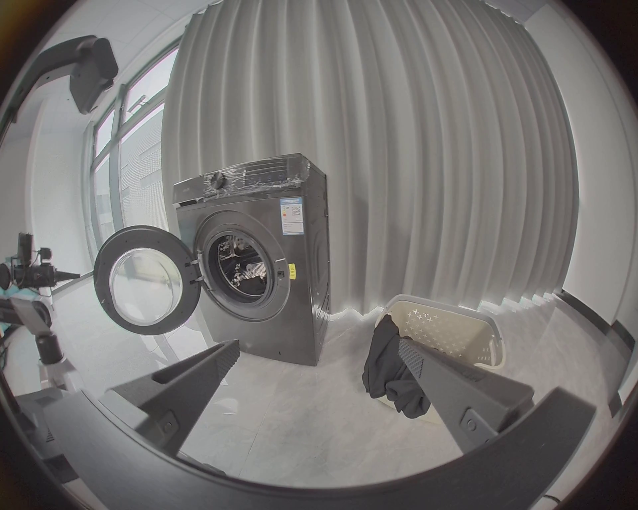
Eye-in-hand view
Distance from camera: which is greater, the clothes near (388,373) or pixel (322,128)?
pixel (322,128)
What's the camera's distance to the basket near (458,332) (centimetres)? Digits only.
49.0
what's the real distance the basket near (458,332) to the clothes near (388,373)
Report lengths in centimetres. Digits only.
34.6
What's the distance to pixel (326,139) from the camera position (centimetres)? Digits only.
77.0
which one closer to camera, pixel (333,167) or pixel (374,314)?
pixel (333,167)
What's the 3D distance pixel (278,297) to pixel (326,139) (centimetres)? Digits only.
77.6
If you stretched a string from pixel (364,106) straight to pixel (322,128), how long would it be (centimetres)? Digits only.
24.2
